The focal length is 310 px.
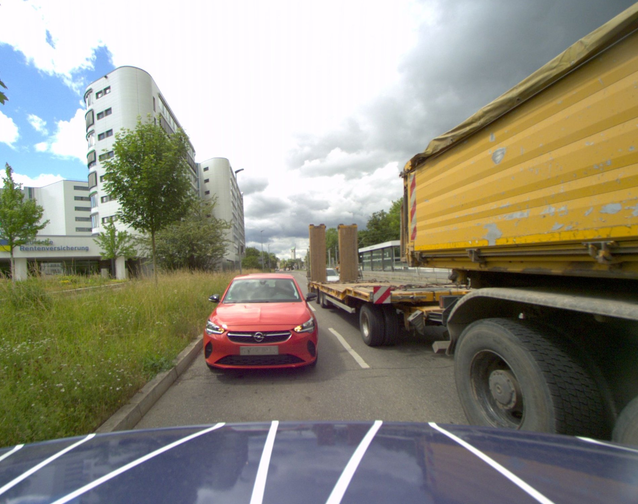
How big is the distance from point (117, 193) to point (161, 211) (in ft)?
5.57

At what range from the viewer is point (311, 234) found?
14505mm

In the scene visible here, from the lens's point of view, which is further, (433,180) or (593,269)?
(433,180)

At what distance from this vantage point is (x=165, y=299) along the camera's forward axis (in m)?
6.89

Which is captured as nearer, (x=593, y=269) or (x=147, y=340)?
(x=593, y=269)

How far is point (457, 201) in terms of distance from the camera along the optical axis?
110 inches

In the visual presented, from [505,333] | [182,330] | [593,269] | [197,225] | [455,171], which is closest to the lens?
[593,269]

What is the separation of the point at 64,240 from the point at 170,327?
118 ft

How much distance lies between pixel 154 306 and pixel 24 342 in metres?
2.58

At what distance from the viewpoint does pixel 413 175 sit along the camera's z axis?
137 inches

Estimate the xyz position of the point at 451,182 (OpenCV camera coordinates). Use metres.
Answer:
(1.11, -0.59, 2.88)

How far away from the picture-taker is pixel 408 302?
5.48 m

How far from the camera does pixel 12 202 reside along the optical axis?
13.9 m

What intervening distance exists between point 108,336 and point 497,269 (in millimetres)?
5885

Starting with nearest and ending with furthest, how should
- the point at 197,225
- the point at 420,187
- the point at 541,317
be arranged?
the point at 541,317, the point at 420,187, the point at 197,225

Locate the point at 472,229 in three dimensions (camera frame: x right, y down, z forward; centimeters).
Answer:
(116, -16, 259)

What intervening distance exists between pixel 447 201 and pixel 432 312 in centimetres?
311

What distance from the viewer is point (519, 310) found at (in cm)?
269

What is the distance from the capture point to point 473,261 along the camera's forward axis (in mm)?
2553

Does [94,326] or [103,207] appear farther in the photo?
[103,207]

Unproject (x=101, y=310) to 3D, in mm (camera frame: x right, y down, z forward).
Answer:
(-4568, 1209, 5766)

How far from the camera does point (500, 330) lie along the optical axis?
3.00 metres

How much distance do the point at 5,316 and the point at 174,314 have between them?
3.27m
